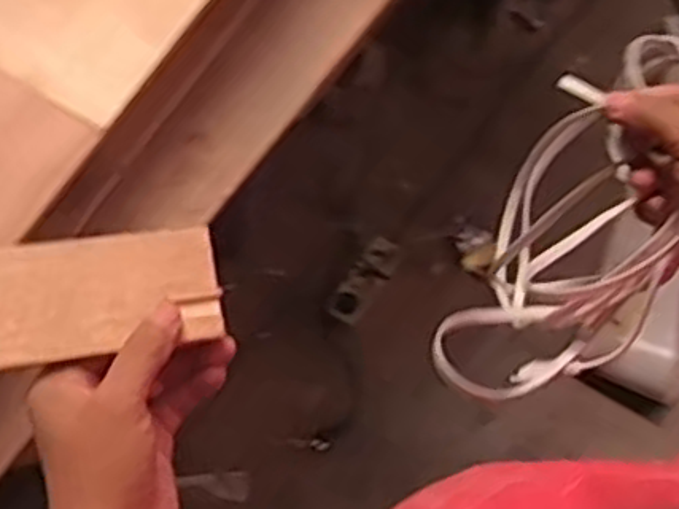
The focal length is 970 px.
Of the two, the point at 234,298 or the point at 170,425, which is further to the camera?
the point at 234,298

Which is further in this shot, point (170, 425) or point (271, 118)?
point (271, 118)

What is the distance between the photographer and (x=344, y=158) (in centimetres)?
159.1

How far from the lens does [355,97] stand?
5.232ft

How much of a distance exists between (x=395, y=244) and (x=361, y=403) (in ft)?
0.873

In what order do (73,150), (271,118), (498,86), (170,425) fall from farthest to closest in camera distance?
(498,86) > (271,118) > (73,150) > (170,425)

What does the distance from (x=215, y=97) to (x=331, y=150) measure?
0.803 meters

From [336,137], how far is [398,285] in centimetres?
26.3

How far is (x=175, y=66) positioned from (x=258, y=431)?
866mm

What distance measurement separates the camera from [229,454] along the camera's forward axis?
1.519m

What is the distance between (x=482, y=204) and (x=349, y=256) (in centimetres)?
24.9

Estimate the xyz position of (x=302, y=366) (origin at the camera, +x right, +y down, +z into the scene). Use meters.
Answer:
(-0.058, 0.179, 1.545)

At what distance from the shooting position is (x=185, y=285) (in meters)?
0.526

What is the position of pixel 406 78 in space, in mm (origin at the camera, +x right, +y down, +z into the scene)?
(111, -293, 1620)

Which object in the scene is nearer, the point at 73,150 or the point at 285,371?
the point at 73,150

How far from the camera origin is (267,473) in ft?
5.004

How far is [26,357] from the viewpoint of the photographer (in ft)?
1.630

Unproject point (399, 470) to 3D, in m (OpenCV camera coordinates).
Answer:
(0.097, 0.347, 1.561)

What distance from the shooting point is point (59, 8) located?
724mm

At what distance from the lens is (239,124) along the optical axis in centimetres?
78.9

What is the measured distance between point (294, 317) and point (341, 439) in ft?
0.688

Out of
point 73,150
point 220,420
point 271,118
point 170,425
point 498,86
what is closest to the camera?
point 170,425

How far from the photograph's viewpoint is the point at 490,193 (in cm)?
164.3
